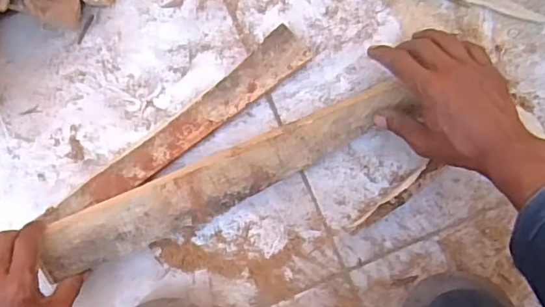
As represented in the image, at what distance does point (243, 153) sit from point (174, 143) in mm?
77

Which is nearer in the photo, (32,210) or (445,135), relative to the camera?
(445,135)

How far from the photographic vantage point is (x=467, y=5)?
52.5 cm

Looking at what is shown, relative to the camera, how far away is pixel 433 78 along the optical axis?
17.09 inches

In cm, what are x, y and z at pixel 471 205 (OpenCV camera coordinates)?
(20.1, 5.3, 51.9)

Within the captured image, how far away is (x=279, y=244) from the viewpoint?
0.527 m

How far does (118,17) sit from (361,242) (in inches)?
13.48

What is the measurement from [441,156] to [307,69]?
16.9 cm

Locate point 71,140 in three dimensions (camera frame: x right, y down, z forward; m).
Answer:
(-0.210, -0.013, 0.539)

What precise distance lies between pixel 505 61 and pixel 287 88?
22.3cm

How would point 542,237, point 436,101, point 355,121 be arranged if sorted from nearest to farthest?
point 542,237
point 436,101
point 355,121

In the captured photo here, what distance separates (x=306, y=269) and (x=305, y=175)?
0.096 meters

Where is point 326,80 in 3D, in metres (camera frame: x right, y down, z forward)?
(0.056, -0.074, 0.529)

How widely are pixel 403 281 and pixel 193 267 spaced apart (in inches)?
8.41

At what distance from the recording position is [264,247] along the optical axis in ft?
1.730

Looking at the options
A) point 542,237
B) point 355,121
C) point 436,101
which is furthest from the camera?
point 355,121

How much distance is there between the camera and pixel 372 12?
0.531 m

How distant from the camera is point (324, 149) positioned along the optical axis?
19.88 inches

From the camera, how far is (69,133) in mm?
539

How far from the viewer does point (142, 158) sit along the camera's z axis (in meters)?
0.516

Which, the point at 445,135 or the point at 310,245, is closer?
the point at 445,135

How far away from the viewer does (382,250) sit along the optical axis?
1.713ft

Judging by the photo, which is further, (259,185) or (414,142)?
(259,185)
